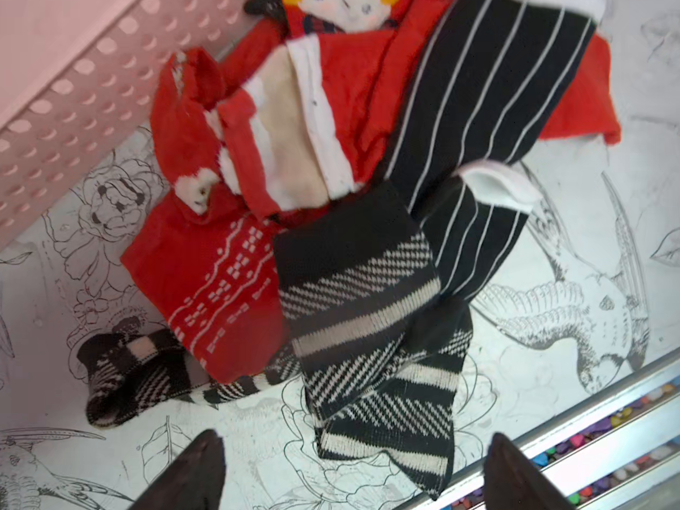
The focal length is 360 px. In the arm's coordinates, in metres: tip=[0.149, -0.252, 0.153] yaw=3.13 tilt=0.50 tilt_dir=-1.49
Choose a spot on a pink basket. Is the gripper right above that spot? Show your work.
Pink basket: pixel (19, 35)
Where the gripper would land: (363, 362)
Error right in the image ≈ -0.242 m
Error up in the image ≈ 0.196 m
Image right, in the arm's axes = (cos(yaw), sin(yaw)) = (cos(3.13), sin(3.13)) = (-1.000, 0.012)
Image up, in the arm's axes = (-sin(yaw), cos(yaw)) = (-0.012, -1.000)
Move = error right × image right + error up × image up = -0.242 × (-1.000, 0.012) + 0.196 × (-0.012, -1.000) = (0.240, -0.199) m
Goal = tip + move = (0.149, -0.252) + (0.240, -0.199) = (0.389, -0.451) m
Length of the move = √(0.240² + (-0.199)²) = 0.312 m
Lined up (within 0.02 m)? 0.312 ≥ 0.02, so no
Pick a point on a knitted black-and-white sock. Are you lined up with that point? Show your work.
Knitted black-and-white sock: pixel (506, 47)
Where the gripper would land: (363, 362)
Error right in the image ≈ 0.068 m
Error up in the image ≈ 0.142 m
Image right, in the arm's axes = (cos(yaw), sin(yaw)) = (cos(3.13), sin(3.13)) = (-1.000, 0.012)
Image up, in the arm's axes = (-sin(yaw), cos(yaw)) = (-0.012, -1.000)
Move = error right × image right + error up × image up = 0.068 × (-1.000, 0.012) + 0.142 × (-0.012, -1.000) = (-0.070, -0.141) m
Goal = tip + move = (0.149, -0.252) + (-0.070, -0.141) = (0.079, -0.393) m
Length of the move = √((-0.070)² + (-0.141)²) = 0.157 m
Lined up (within 0.02 m)? 0.157 ≥ 0.02, so no
